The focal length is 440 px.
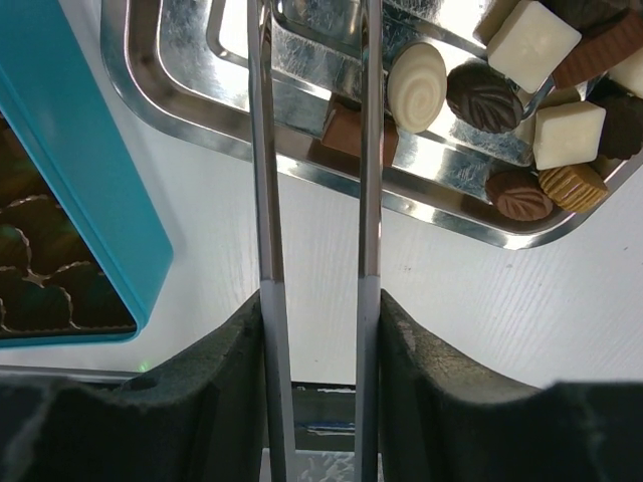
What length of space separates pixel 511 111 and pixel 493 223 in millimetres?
71

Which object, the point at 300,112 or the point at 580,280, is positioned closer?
the point at 300,112

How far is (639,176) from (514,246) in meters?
0.074

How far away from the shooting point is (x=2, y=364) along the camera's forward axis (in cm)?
37.2

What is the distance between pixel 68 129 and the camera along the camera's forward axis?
18.4cm

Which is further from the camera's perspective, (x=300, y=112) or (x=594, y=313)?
(x=594, y=313)

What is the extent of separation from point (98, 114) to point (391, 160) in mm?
142

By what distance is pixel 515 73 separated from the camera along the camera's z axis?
0.180 metres

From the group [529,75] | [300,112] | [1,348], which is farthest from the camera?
[1,348]

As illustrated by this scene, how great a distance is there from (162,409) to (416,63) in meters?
0.179

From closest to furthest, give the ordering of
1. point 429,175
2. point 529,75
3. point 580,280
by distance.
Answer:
point 529,75
point 429,175
point 580,280

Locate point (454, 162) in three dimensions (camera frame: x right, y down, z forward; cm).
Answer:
(7.1, -4.2, 23.0)

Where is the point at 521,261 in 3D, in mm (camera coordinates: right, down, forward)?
(129, 13, 276)

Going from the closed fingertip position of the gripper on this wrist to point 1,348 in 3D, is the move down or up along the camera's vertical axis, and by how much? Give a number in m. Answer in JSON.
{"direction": "down", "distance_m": 0.045}

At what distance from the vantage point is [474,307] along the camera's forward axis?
306mm

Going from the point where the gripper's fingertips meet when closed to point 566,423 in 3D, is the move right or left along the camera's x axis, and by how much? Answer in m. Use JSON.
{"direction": "right", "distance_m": 0.018}

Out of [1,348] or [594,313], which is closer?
[1,348]

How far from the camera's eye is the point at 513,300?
0.985 feet

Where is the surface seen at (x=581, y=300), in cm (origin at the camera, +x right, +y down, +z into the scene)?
(18.1, 4.2, 29.8)

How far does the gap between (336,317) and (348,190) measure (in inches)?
4.74

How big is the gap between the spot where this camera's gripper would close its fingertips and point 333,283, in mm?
146

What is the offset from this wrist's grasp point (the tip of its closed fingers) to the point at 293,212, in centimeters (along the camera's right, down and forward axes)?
(-1.6, -3.6, 10.7)

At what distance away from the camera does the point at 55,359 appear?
1.204 ft

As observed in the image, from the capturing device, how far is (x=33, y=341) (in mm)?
255

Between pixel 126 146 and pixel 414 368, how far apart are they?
0.206m

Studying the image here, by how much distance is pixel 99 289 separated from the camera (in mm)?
257

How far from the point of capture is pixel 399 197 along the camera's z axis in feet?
0.766
